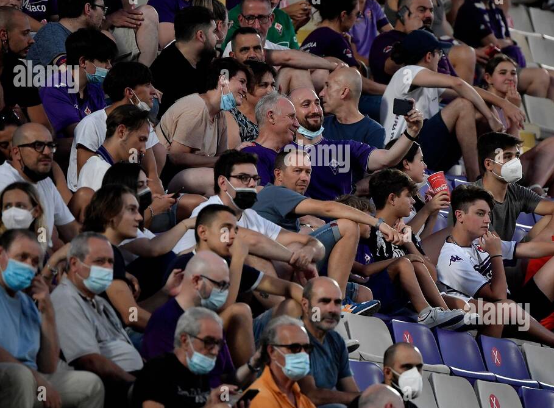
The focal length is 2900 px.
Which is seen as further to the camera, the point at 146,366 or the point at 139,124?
the point at 139,124

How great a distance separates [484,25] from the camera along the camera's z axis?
2057 centimetres

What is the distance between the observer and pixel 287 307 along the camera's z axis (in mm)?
12230

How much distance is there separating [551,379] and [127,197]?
357 centimetres

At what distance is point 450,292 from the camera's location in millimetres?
15086

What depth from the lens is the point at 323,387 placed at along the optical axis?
11965 mm

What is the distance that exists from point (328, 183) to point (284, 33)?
2.82 metres

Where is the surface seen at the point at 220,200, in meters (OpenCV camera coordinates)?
(-0.25, -0.01, 13.04)

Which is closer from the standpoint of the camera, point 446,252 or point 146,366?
point 146,366

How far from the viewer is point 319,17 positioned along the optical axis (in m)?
20.8

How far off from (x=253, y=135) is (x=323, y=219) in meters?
1.77

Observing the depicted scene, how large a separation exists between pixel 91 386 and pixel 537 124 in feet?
35.7

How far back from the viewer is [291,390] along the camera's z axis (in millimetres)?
11388

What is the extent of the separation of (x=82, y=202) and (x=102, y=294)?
52.8 inches

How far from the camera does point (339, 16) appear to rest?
18317 mm

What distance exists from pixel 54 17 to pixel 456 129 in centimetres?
272

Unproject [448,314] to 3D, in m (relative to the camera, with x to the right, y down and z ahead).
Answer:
(0.83, 0.53, 13.96)

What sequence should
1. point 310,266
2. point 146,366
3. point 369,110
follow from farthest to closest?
point 369,110 > point 310,266 > point 146,366

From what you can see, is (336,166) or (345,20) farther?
(345,20)

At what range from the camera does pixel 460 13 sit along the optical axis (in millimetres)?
20694

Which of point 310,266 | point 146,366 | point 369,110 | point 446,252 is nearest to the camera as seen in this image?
point 146,366

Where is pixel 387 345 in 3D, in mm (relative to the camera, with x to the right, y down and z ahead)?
(510, 654, 13405)

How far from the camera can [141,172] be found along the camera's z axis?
12462mm
